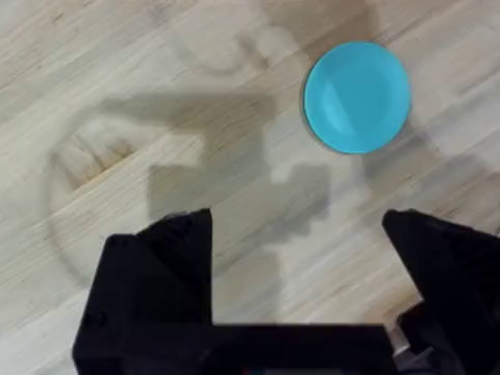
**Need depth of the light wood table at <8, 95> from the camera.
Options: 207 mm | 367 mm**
367 mm

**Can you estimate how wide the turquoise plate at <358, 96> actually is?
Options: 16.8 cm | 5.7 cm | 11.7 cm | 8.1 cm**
11.7 cm

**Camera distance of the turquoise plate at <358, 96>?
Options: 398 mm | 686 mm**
398 mm

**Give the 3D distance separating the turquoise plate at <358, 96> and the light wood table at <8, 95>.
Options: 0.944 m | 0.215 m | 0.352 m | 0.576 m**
0.352 m

